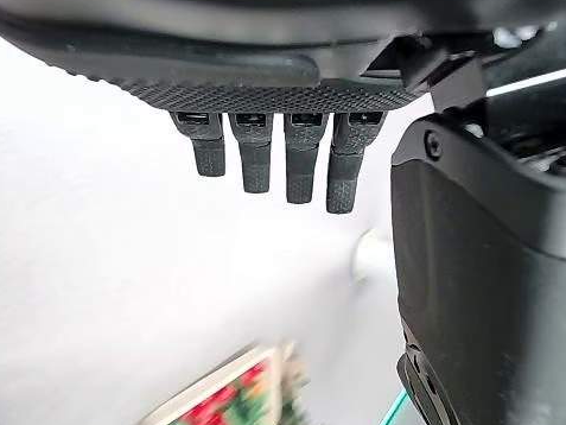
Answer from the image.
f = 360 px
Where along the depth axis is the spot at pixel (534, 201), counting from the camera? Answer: roughly 53 mm
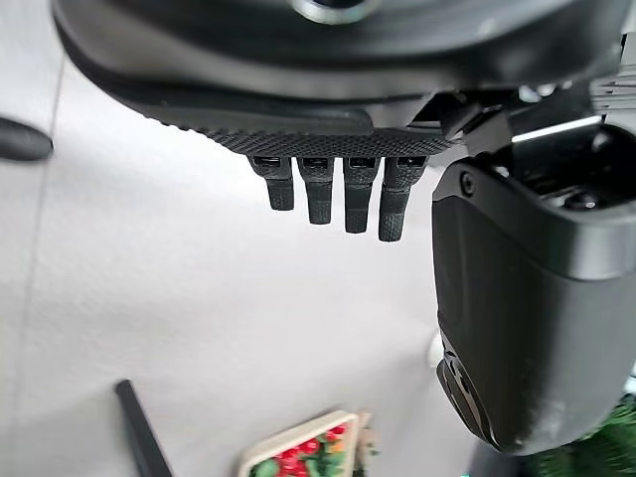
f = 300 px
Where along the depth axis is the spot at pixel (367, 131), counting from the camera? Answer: roughly 65 mm
